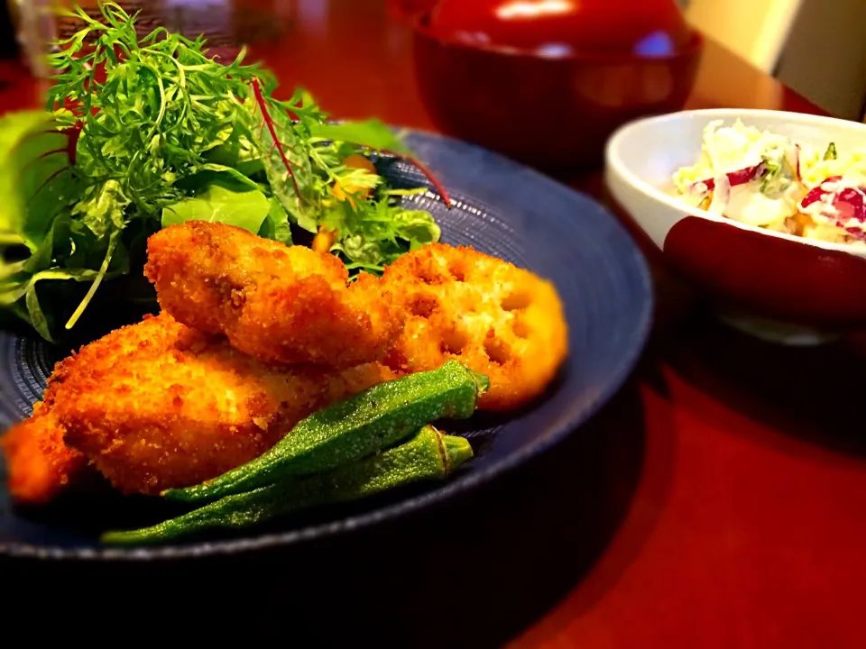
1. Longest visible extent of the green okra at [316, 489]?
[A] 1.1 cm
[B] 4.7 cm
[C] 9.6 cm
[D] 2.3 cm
[C]
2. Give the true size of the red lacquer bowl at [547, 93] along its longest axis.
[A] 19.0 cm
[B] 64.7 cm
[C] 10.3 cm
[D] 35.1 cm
[C]
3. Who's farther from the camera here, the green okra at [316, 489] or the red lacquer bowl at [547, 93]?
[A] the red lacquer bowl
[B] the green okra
[A]
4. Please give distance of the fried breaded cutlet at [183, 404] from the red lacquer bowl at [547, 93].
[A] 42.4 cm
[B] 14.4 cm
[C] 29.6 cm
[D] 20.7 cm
[D]
